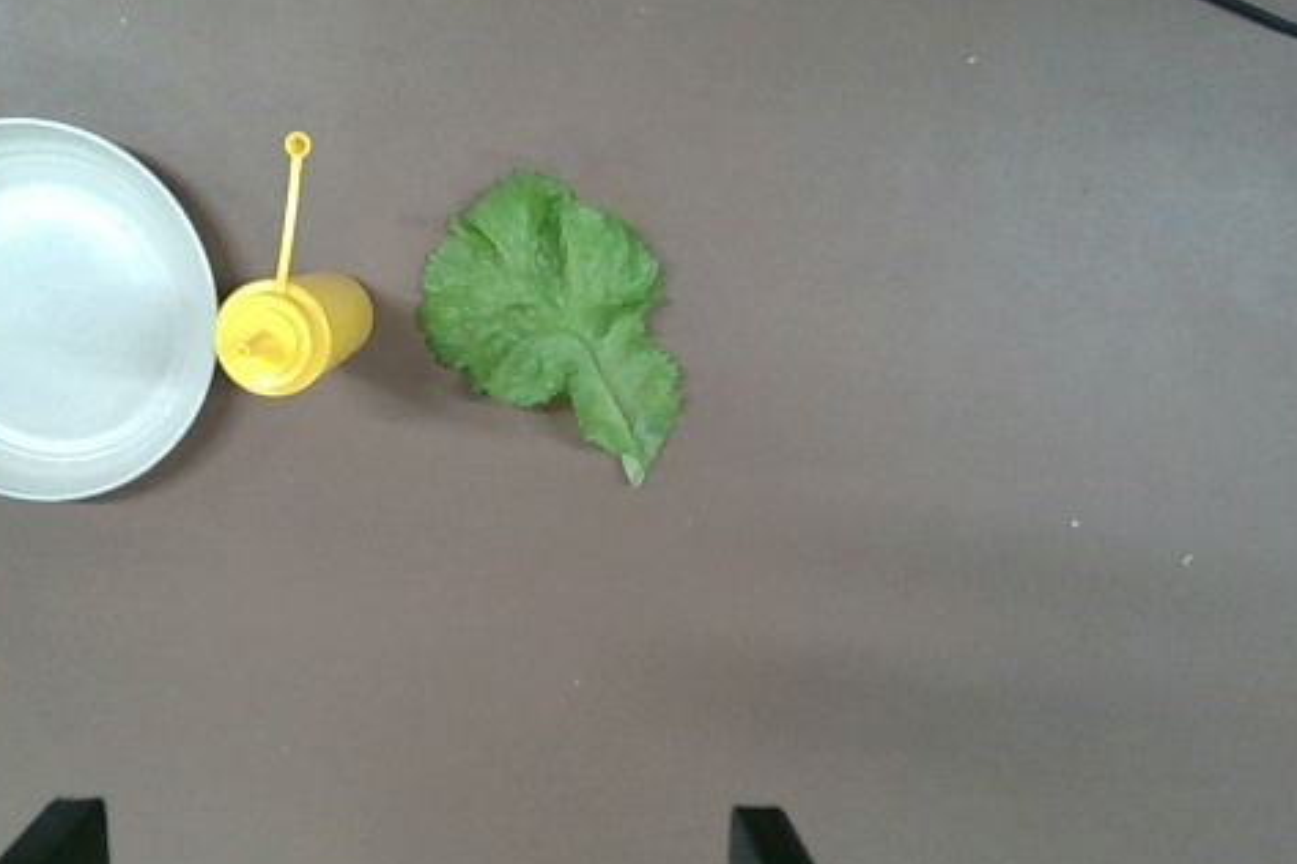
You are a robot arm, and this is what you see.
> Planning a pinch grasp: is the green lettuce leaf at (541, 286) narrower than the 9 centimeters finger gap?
no
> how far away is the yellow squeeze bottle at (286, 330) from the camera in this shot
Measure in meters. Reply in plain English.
The distance between the lens and the yellow squeeze bottle at (286, 330) is 0.42 meters.
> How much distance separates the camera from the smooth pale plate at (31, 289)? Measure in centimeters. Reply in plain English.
The camera sees the smooth pale plate at (31, 289) at a depth of 57 centimeters.
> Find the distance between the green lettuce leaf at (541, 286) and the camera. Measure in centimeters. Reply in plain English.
From the lens, the green lettuce leaf at (541, 286) is about 55 centimeters away.
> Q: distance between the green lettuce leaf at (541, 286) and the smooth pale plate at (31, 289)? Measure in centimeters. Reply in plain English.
Taking depth into account, the green lettuce leaf at (541, 286) and the smooth pale plate at (31, 289) are 27 centimeters apart.
